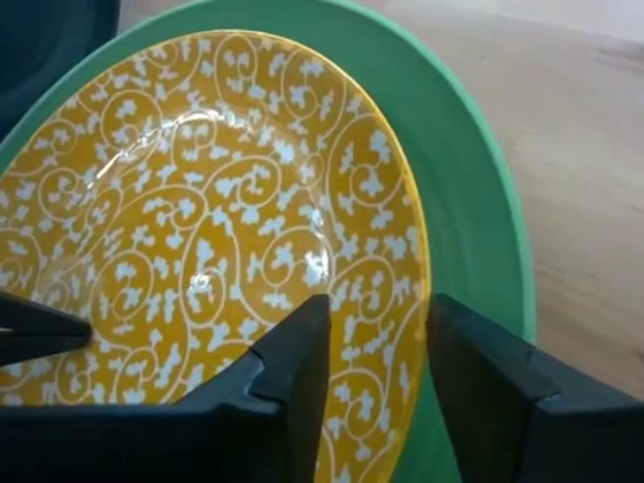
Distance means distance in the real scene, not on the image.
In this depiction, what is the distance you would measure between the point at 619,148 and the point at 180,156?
155 mm

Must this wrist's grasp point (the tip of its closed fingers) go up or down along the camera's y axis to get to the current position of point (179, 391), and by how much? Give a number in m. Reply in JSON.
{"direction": "down", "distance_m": 0.031}

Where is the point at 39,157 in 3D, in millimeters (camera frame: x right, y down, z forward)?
(-125, -37, 200)

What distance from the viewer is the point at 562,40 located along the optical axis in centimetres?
14.7

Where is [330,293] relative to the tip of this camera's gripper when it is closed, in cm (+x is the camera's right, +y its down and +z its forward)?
(-1.5, -0.2, 2.1)

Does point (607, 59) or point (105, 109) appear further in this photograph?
point (105, 109)

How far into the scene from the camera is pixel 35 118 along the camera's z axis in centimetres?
20.6

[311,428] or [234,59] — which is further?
[234,59]

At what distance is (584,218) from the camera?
12.8cm

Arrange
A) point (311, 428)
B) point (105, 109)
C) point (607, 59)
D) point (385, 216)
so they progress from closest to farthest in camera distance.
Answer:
point (311, 428), point (385, 216), point (607, 59), point (105, 109)

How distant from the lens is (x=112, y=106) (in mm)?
193

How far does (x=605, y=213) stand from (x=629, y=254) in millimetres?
14

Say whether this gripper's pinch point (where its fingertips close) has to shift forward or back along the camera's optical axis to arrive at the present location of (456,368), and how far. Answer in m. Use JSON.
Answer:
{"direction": "back", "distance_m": 0.026}

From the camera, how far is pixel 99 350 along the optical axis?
0.17 m

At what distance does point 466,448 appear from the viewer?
0.08 m

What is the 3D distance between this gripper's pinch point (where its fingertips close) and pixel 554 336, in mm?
53

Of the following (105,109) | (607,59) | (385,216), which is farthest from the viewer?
(105,109)

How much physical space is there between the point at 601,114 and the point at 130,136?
0.596 ft

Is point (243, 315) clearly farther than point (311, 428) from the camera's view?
Yes

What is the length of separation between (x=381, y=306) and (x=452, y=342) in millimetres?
32

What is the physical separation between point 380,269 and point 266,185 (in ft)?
0.18

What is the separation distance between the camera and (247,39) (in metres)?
0.16

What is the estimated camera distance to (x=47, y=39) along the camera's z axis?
246mm

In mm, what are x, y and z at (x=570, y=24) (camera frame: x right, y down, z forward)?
(89, -77, 148)

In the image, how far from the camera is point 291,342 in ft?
0.25

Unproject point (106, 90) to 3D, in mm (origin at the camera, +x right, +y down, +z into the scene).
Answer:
(-92, -65, 192)

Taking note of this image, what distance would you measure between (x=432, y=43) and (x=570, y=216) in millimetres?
89
